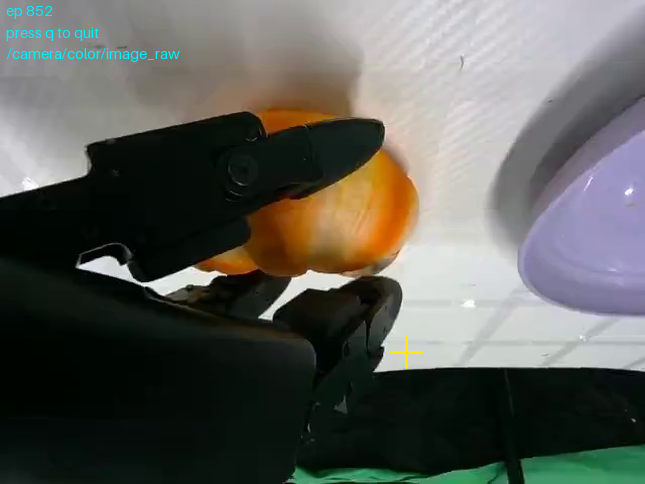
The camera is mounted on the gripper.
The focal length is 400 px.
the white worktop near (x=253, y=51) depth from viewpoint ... 12.8 cm
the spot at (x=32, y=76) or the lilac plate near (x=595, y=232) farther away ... the lilac plate near (x=595, y=232)
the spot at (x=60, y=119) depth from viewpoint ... 15.3 cm
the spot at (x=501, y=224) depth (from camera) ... 20.1 cm
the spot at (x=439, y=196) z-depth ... 18.5 cm
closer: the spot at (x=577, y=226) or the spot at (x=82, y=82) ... the spot at (x=82, y=82)
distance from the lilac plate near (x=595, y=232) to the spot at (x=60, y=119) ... 24.2 cm
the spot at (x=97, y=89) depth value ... 14.0 cm
